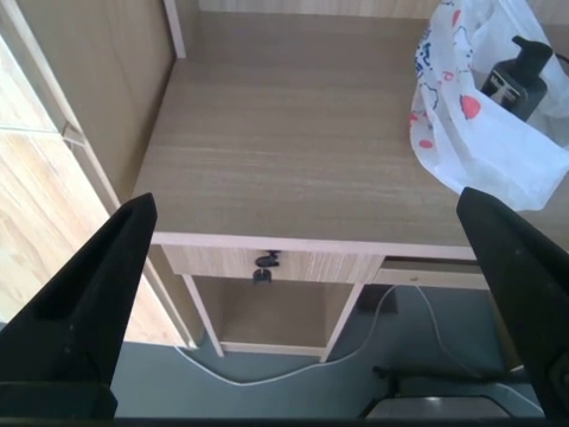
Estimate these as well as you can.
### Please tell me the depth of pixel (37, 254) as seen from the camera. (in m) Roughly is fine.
Its depth is about 0.60 m.

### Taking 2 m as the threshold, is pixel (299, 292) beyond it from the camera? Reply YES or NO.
NO

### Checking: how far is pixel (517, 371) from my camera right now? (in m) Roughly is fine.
The camera is 1.06 m from pixel (517, 371).

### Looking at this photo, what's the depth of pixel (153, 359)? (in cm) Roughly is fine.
It's about 103 cm away.

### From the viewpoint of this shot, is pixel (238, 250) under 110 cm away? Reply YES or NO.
YES

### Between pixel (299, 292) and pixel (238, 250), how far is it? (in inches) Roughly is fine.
Close to 24 in.

